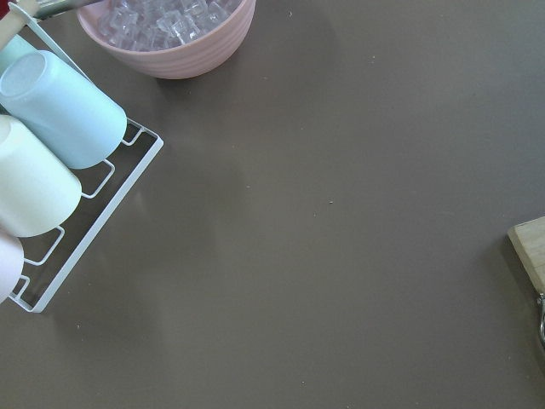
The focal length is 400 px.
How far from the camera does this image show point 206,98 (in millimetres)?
473

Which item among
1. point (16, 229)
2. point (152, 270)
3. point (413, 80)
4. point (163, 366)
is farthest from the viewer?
point (413, 80)

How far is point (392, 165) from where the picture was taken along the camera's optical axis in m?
0.416

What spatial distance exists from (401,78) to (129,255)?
35.8 centimetres

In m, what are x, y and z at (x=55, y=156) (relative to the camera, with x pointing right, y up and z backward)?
(-0.195, 0.045, -0.356)

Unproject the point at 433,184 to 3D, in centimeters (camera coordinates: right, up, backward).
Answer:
(16.4, 2.3, -40.4)

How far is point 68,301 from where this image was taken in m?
0.415

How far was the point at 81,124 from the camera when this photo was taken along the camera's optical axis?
0.345 m

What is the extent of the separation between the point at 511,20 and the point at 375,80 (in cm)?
17.3

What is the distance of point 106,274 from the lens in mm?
419

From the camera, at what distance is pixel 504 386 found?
1.114 ft

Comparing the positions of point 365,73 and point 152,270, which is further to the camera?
point 365,73

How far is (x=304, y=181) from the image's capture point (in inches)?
16.65

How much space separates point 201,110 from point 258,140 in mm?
82

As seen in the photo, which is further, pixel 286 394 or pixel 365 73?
pixel 365 73

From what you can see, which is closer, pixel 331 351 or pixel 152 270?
pixel 331 351

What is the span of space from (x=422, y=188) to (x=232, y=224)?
0.200m

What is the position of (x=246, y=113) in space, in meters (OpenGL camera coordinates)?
(-0.030, 0.108, -0.459)

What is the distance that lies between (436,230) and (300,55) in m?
0.256

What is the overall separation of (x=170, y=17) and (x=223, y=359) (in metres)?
0.387

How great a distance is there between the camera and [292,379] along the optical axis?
0.363 meters

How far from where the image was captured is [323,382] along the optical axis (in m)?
0.359

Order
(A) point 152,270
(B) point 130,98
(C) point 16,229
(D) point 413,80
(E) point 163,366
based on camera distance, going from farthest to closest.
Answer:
(B) point 130,98 > (D) point 413,80 > (A) point 152,270 > (E) point 163,366 > (C) point 16,229
